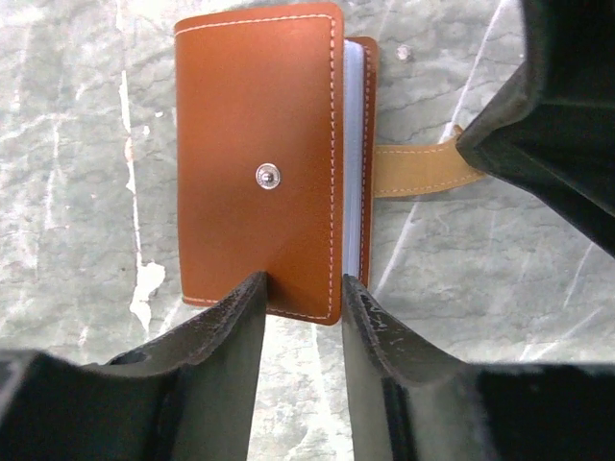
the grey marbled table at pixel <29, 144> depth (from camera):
0.186 metres.
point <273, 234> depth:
0.149 metres.
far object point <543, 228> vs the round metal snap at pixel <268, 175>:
Point <543, 228>.
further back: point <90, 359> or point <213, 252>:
Point <90, 359>.
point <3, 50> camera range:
0.179 metres.
